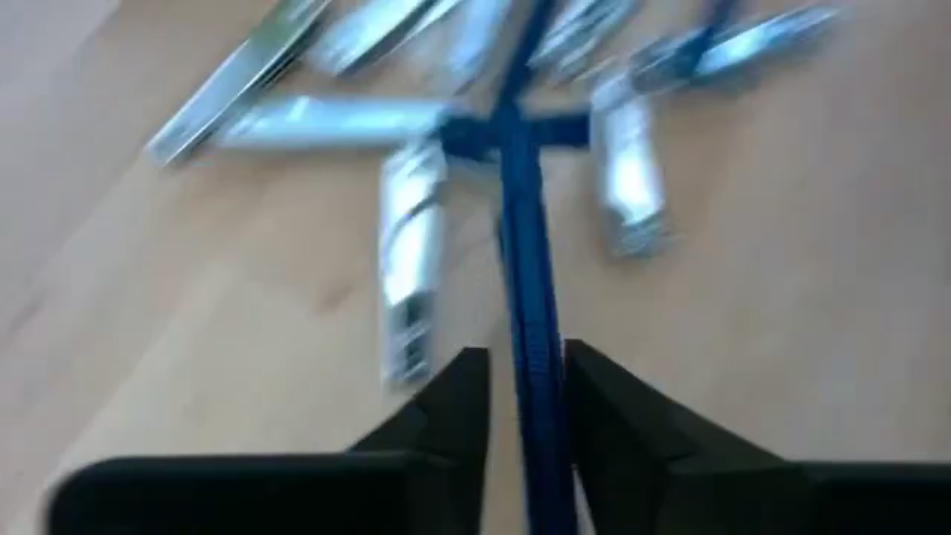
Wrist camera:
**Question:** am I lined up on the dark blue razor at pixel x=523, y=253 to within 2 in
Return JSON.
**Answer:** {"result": true}

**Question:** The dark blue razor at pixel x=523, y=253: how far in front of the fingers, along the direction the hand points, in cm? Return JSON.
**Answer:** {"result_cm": 1.2}

